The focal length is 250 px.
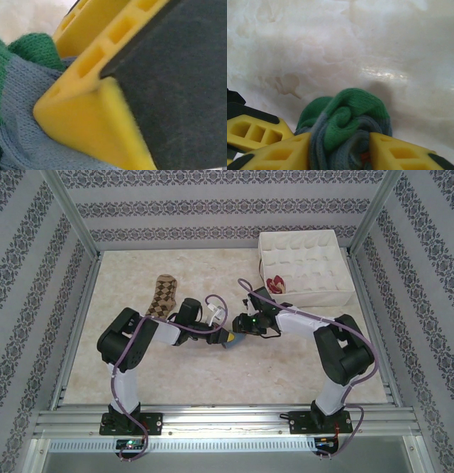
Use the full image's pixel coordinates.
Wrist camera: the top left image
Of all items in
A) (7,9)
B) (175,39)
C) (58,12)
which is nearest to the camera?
(175,39)

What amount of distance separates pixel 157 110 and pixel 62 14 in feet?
0.533

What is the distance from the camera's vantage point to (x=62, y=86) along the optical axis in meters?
0.073

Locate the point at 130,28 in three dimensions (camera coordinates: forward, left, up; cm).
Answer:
(6.6, -0.4, 1.4)

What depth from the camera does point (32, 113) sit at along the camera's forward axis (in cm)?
8.4

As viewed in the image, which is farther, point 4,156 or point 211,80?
point 4,156

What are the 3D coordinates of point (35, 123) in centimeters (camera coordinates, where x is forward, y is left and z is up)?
(8.4, 2.7, -1.3)

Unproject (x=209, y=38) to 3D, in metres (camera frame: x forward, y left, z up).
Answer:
(0.056, -0.020, 0.010)

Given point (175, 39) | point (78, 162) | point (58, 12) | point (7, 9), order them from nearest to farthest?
point (175, 39) < point (78, 162) < point (7, 9) < point (58, 12)

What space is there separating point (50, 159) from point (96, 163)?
15 mm

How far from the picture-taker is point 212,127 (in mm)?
66

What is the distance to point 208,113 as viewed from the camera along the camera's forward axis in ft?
0.210

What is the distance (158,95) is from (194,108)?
0.033ft

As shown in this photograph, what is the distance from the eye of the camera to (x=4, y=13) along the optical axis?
15.3 cm

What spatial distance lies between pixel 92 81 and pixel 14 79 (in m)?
0.037

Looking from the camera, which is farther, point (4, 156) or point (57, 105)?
point (4, 156)

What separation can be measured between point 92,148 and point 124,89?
27mm

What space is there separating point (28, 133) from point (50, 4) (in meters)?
0.139

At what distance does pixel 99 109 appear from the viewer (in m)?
0.061

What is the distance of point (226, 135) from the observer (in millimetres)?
68

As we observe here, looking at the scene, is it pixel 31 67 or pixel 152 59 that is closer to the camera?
pixel 152 59

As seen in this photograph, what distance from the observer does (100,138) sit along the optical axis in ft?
0.227

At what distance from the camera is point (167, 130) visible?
0.211 ft
